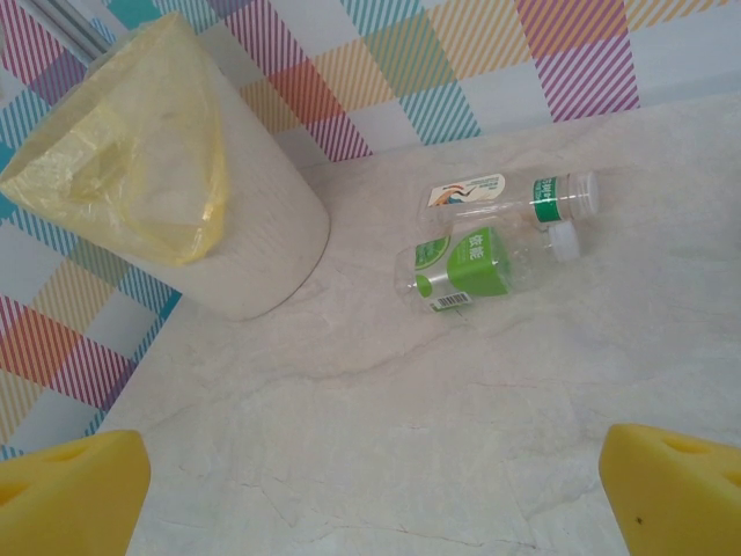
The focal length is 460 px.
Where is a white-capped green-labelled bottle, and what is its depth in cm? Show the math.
Location: (500, 257)
Edge pixels: (395, 282), (577, 236)
Size in pixels = √((577 − 395)² + (282 − 236)²) = 188 px
Real size ≈ 16.1 cm
Distance from the camera = focal length × real size ÷ size in pixels = 460 × 16.1 ÷ 188 = 39.4 cm
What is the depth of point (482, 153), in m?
0.552
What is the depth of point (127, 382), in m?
0.696
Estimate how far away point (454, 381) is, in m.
0.397
